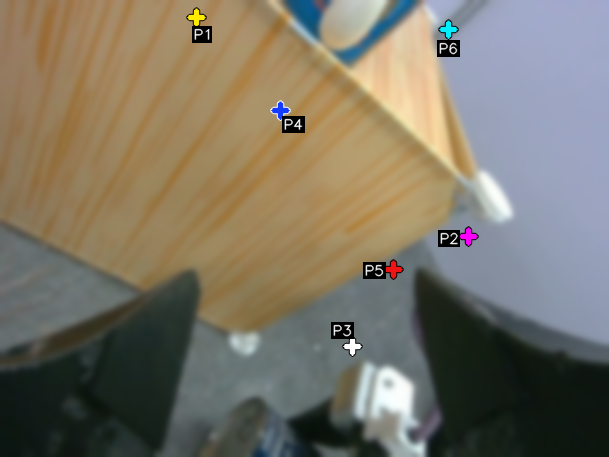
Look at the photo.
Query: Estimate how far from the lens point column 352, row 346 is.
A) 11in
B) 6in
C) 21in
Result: C
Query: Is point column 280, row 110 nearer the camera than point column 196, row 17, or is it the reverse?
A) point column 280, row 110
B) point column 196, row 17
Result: B
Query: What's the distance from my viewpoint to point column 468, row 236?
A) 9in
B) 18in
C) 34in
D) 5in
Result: C
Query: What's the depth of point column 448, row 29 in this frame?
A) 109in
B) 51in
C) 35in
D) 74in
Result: C
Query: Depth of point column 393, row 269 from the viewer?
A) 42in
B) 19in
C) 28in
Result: C
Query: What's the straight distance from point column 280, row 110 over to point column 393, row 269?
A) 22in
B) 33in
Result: A
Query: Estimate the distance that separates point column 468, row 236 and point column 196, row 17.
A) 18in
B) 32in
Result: B
